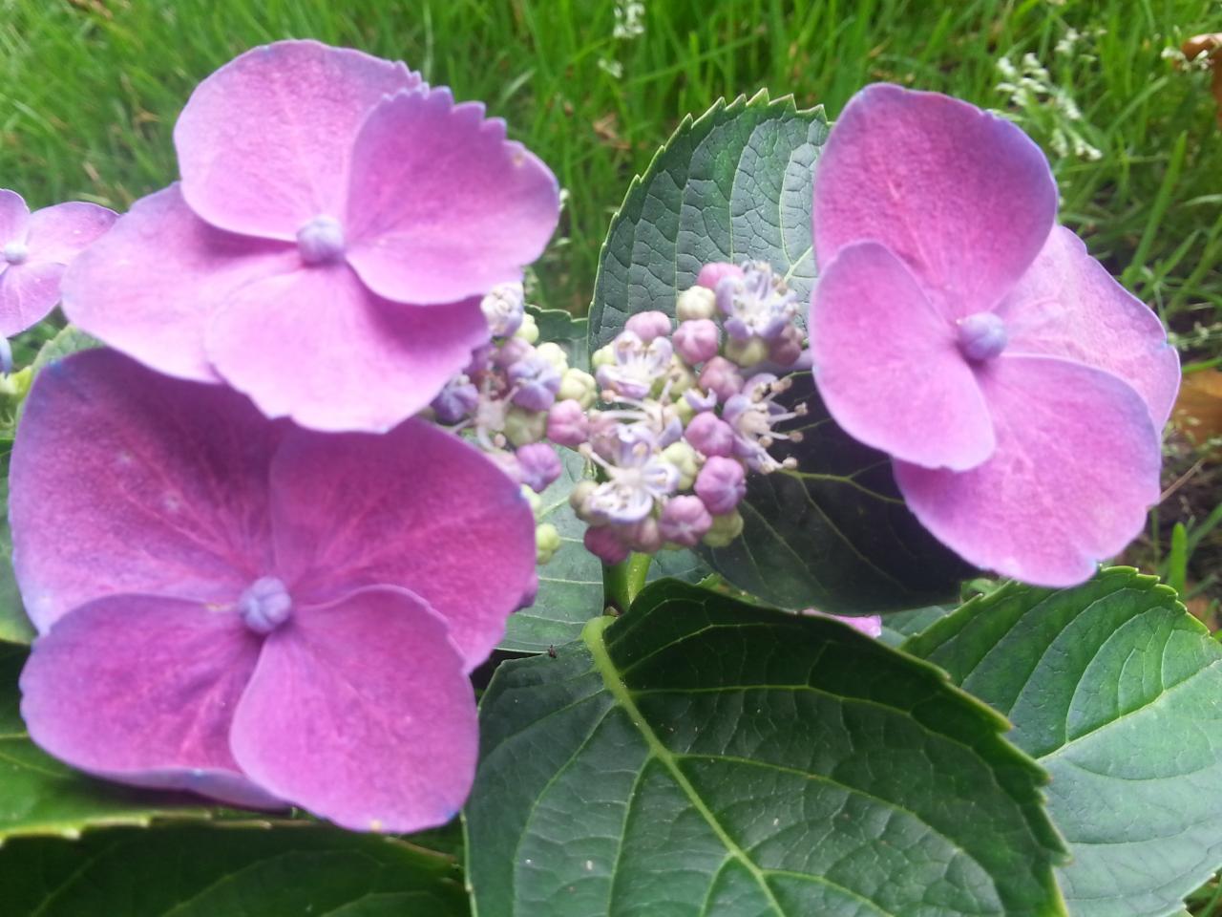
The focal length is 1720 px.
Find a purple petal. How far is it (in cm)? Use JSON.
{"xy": [136, 487], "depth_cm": 18.8}
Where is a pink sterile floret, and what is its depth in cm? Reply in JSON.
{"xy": [256, 596], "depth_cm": 18.5}
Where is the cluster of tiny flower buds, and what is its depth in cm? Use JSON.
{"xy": [685, 415], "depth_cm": 20.2}
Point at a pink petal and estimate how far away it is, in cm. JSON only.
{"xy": [340, 350], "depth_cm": 18.2}
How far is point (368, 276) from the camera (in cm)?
18.5
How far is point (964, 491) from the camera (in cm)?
18.9
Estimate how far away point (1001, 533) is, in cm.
18.8
